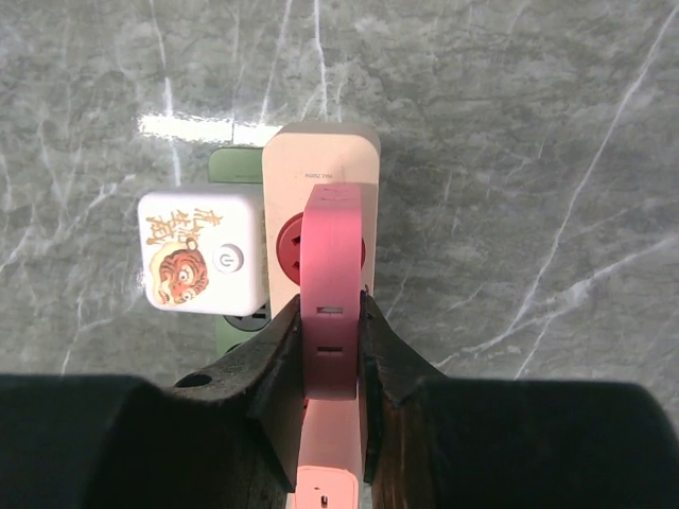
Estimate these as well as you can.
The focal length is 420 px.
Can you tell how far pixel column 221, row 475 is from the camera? 6.2 cm
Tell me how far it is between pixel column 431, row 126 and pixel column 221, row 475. 22.8 cm
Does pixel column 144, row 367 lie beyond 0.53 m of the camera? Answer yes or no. no
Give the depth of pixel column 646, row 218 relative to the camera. 25.1 cm
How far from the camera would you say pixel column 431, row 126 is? 25.0 cm
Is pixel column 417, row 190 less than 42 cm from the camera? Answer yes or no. yes
